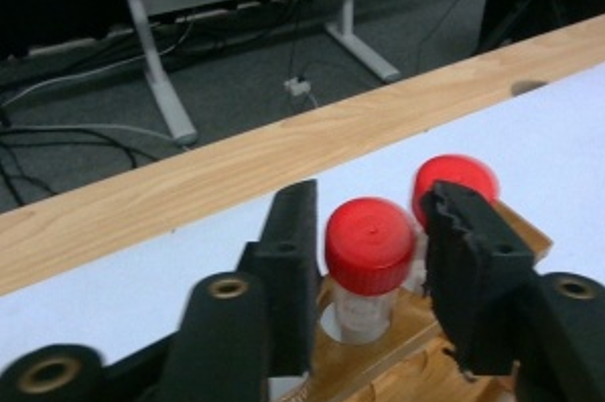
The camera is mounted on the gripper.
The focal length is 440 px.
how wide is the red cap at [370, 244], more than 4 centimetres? no
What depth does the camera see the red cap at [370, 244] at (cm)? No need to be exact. approx. 8 centimetres
